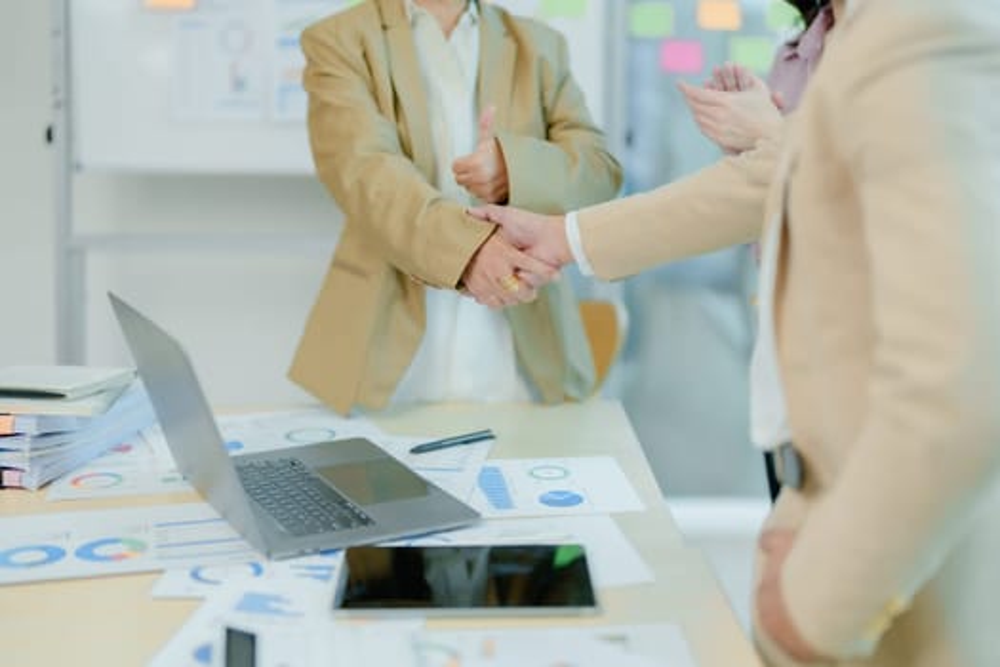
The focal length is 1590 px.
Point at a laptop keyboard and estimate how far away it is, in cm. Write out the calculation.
Location: (298, 498)
Edges: (237, 467), (368, 525)
Span in the image = sqrt((368 - 237)^2 + (525 - 467)^2) = 143 px
True span: about 14.3 cm
Distance = focal length * true span / span in the image = 1590 * 14.3 / 143 = 159.0 cm
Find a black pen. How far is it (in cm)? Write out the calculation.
Location: (454, 441)
Edges: (410, 450), (492, 433)
Span in the image = sqrt((492 - 410)^2 + (450 - 433)^2) = 84 px
True span: about 9.8 cm
Distance = focal length * true span / span in the image = 1590 * 9.8 / 84 = 185.5 cm
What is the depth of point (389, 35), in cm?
217.9
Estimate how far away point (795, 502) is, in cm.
134.8
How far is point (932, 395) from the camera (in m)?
1.151
